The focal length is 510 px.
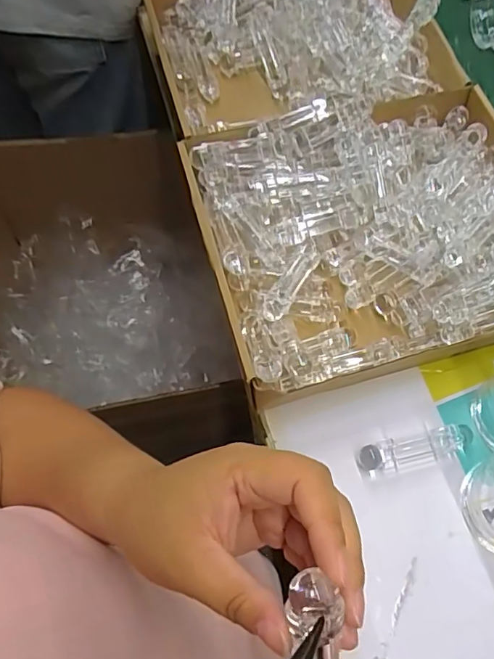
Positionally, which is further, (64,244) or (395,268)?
(64,244)

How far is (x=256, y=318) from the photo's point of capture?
472mm

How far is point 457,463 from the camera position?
0.394 metres

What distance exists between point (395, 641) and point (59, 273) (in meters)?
0.838

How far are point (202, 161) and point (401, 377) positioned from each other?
0.276m

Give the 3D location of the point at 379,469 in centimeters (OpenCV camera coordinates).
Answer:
(11.2, 11.7, 39.6)

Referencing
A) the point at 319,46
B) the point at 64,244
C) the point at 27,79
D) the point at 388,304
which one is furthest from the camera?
the point at 64,244

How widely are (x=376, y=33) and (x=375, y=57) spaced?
37mm

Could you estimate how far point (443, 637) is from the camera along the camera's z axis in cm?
32.6

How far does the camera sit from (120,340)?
2.694 feet

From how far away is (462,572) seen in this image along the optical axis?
347mm

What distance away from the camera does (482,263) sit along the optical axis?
1.349 feet

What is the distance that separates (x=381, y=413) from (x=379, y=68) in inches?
15.46

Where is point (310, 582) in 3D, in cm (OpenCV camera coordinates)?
(2.5, 9.7, 18.1)

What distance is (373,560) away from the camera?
360 millimetres

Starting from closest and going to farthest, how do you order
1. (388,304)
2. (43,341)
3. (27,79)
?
(388,304) < (43,341) < (27,79)

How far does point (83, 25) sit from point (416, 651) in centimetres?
79.6

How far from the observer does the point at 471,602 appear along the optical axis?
0.336m

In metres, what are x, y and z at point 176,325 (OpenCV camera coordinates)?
(-0.098, 0.003, 0.839)

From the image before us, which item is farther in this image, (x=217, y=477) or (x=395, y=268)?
(x=395, y=268)

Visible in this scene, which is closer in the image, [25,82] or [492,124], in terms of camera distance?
[492,124]

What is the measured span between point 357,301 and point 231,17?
40.5 centimetres

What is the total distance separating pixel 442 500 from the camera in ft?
1.248
